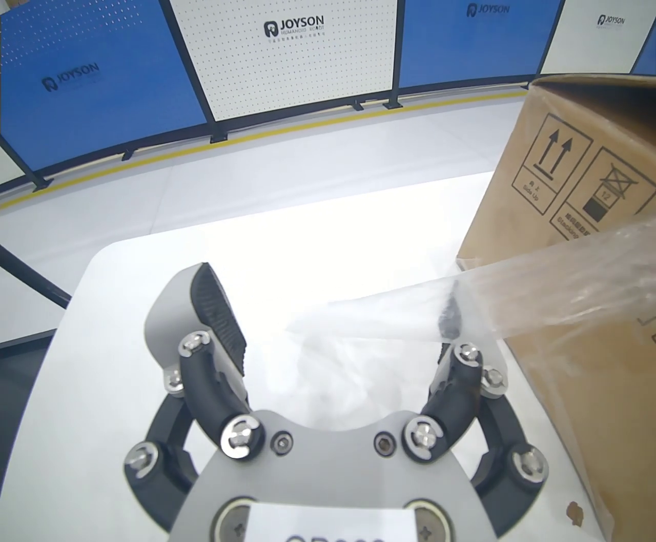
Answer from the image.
how far away is pixel (265,439) from the camera in this shot
A) 1 cm B) 6 cm C) 3 cm
B
From where this photo was taken, how far away is the box @ (564,169)?
A) 12 cm B) 6 cm
A
Depth of pixel (433,251) from the viewer?
A) 9 cm B) 27 cm C) 16 cm
B
From this vantage point, how far off is pixel (360,139)?
A) 23 cm B) 45 cm C) 88 cm D) 174 cm
D
Need to know how much deeper pixel (499,105) is than pixel (572,468).
A) 288 cm B) 702 cm C) 450 cm D) 185 cm
D
If you measured straight from the box @ (564,169) to pixel (572,468) with a ruler, what would you get?
A) 19 cm B) 37 cm
A
Judge whether pixel (573,212) lies more than 9 cm away from the camera.
A) Yes B) No
A
depth from camera for pixel (166,324)
A) 4 cm B) 8 cm
B
